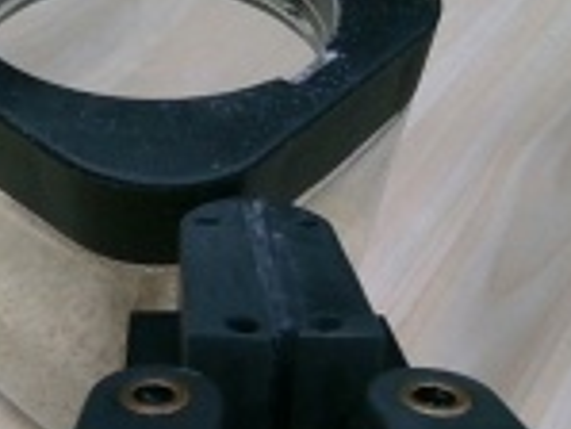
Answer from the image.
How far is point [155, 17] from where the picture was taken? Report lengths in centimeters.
15.4 cm.
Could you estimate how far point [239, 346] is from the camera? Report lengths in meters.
0.078 m.
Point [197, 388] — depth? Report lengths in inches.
2.9 in.
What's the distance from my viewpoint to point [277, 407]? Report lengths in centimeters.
8.1 cm.
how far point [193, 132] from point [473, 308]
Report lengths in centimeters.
11.6 cm.
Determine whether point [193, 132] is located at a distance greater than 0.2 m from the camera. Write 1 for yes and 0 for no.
0
